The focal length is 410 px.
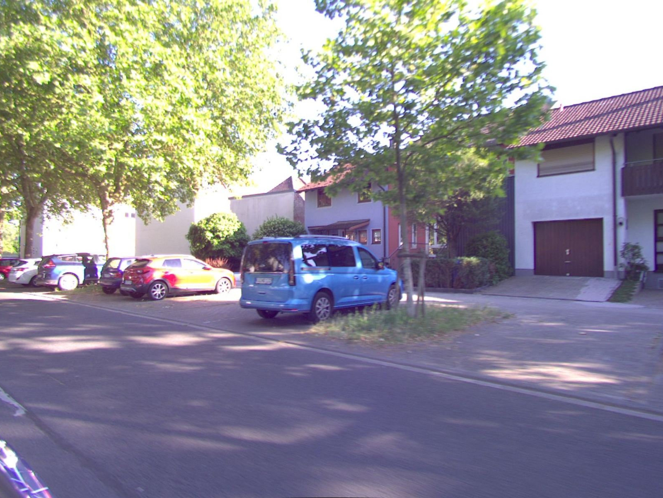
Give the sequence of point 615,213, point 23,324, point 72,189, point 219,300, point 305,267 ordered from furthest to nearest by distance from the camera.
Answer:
1. point 72,189
2. point 615,213
3. point 219,300
4. point 23,324
5. point 305,267

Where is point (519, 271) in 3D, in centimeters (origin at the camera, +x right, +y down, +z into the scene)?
(767, 87, 1680)

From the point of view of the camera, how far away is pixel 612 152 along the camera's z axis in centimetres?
1474

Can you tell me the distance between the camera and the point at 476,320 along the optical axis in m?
8.51

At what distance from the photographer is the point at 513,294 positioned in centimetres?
1377

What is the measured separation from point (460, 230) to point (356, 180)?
963 cm

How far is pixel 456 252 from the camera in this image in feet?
53.6

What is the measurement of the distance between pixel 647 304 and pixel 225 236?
23.2 metres

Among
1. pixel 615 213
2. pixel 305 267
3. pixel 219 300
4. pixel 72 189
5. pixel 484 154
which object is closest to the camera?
pixel 305 267

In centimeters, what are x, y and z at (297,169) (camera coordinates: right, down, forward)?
(-80, -181, 977)

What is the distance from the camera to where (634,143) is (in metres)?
15.3

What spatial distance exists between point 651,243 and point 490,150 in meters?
10.9

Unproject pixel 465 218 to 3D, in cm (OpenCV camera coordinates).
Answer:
(514, -112, 1581)

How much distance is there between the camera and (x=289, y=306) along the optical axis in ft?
26.1

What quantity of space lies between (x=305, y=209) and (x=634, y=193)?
21412 mm

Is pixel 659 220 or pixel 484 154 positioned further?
pixel 659 220

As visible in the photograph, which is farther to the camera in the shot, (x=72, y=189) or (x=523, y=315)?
(x=72, y=189)

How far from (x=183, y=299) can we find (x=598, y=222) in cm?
1524

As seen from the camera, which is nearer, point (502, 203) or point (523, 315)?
point (523, 315)

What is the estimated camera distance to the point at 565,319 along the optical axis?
8.66 meters

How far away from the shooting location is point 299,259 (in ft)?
26.7

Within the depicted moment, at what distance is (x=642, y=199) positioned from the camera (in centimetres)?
1516

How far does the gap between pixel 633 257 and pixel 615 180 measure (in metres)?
2.76
